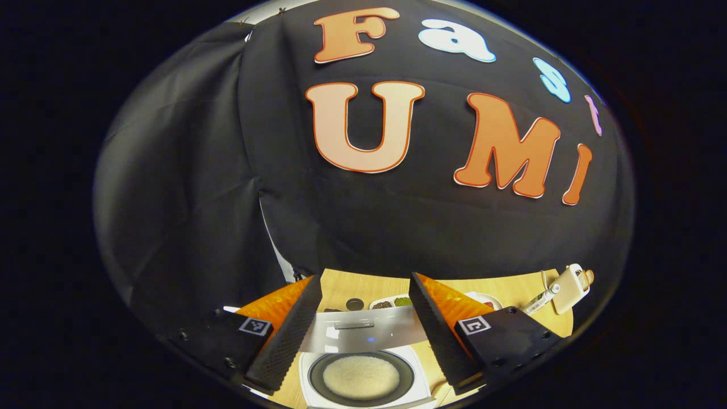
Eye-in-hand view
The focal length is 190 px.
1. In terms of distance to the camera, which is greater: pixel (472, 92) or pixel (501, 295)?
pixel (501, 295)
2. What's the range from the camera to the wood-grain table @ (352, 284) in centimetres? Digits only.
57.2
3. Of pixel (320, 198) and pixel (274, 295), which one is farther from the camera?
pixel (320, 198)
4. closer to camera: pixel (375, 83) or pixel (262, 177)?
pixel (375, 83)
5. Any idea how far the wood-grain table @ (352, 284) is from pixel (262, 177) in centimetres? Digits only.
56.2
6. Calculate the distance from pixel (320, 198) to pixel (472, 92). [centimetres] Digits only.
62.4
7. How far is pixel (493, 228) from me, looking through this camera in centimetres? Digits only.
50.6
